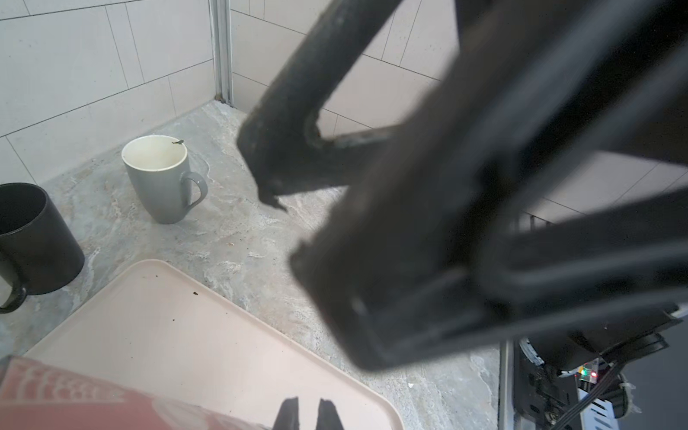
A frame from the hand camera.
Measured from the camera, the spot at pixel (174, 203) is 39.4 cm away.
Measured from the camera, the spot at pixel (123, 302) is 31.4 cm away.
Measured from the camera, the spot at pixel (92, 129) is 48.2 cm away.
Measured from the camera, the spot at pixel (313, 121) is 6.4 cm away.
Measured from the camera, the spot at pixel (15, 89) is 36.8 cm away.
